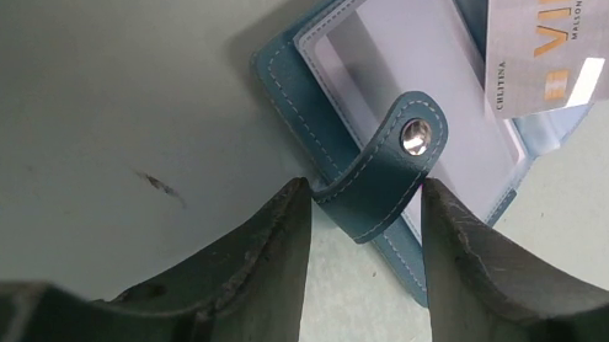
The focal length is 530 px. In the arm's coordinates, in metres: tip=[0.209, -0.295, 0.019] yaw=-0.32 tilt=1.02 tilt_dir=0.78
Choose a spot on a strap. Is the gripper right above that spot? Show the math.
Strap: at (368, 194)
Where the gripper would land: (363, 191)
Gap right in the picture: about -0.004 m
Gap up in the picture: about 0.001 m
Picture right, in the arm's axes = (cos(yaw), sin(yaw)) = (cos(-0.32), sin(-0.32)) = (0.949, -0.315)
Picture up, in the arm's axes = (-sin(yaw), cos(yaw)) = (0.315, 0.949)
Move = gap right * picture right + gap up * picture up = -0.004 * (0.949, -0.315) + 0.001 * (0.315, 0.949) = (-0.003, 0.002) m
Target = tip + move = (0.209, -0.295) + (-0.003, 0.002) = (0.206, -0.293) m
Distance to move = sqrt((-0.003)^2 + 0.002^2) = 0.004 m
Lined up (within 0.02 m)? 0.004 < 0.02, so yes
